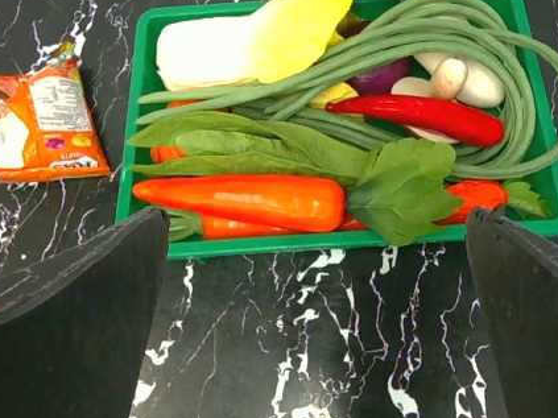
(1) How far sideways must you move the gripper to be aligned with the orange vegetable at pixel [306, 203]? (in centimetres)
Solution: left: 1.1
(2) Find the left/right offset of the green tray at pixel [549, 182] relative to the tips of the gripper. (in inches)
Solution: right: 7.4
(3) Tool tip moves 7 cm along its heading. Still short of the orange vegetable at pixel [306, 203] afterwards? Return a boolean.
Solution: True
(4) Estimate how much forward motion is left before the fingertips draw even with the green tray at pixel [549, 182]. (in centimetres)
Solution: 17.6
